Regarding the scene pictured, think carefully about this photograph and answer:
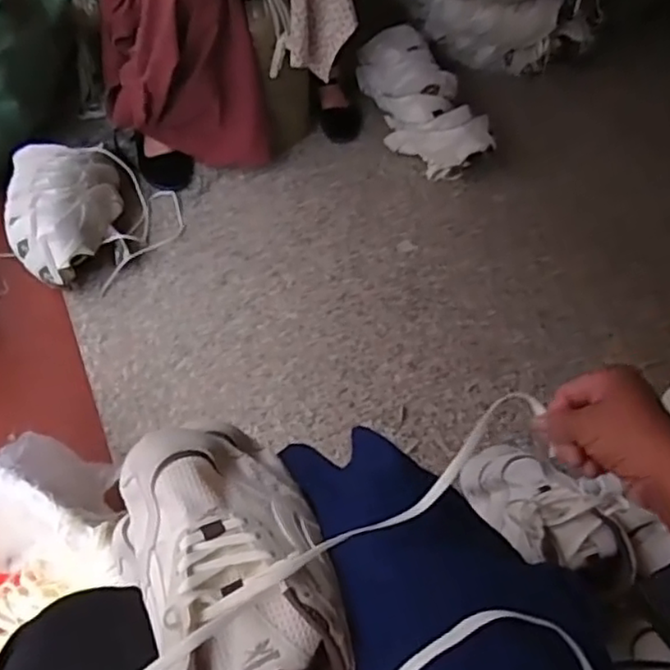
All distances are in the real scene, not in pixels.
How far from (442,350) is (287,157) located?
58.7 centimetres

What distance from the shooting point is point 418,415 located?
104.4 centimetres

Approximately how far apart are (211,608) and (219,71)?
3.603 feet

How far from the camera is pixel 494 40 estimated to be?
1.600 meters

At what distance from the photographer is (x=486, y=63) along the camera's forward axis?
164.7 cm

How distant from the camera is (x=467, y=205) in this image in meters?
1.349

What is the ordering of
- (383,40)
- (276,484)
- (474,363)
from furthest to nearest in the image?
(383,40), (474,363), (276,484)

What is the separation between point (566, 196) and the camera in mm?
1776

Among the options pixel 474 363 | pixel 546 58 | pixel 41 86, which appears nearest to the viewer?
pixel 474 363

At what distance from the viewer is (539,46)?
160.3cm

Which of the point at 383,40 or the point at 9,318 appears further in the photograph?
the point at 383,40

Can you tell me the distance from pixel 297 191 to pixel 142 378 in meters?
0.537

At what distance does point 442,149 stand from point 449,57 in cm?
40.7

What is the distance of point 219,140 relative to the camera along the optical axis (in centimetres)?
135.8

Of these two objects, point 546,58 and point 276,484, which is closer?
point 276,484

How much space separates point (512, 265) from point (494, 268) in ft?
0.122

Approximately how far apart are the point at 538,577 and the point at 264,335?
2.408ft

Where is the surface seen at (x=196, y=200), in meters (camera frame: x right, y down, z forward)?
(-0.283, -0.275, 1.351)

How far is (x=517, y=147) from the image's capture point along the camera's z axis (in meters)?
1.745

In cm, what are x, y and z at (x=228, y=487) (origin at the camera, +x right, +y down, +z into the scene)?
(-8.0, 11.4, 49.5)

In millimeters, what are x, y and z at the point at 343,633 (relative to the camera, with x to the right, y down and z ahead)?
(6, 197, 436)

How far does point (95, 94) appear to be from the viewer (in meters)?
1.524
